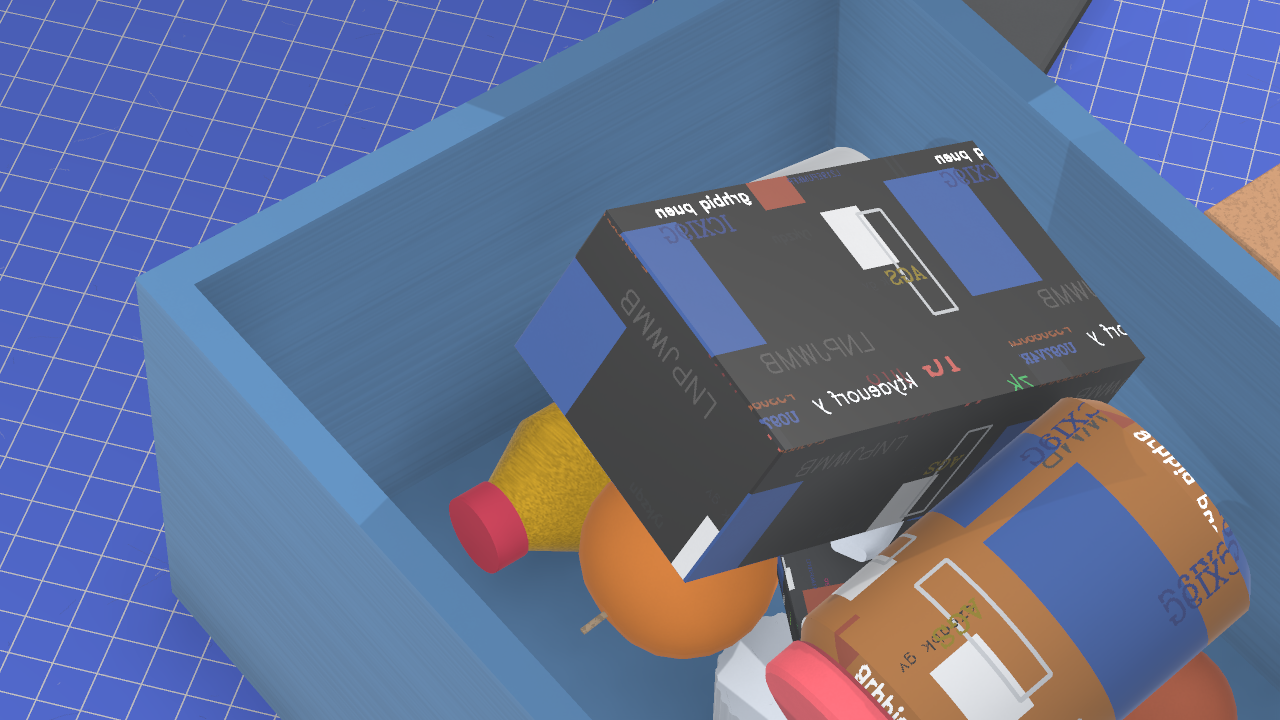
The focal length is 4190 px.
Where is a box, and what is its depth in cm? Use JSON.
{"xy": [816, 350], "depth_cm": 127.2}
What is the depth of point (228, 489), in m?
1.39
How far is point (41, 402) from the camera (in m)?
1.56
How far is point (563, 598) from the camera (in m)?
1.50
